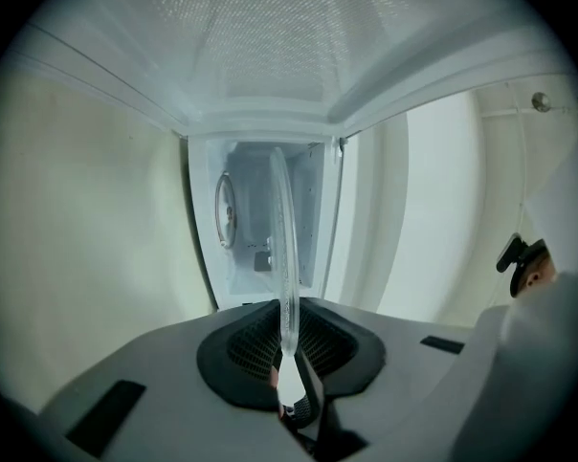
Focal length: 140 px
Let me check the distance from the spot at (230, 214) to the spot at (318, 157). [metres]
0.237
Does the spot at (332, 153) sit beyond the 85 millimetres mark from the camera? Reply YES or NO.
YES.
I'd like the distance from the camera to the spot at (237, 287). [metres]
0.285
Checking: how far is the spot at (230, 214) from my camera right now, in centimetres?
33.4
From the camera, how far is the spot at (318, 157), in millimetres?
222
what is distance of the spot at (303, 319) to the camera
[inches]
3.6
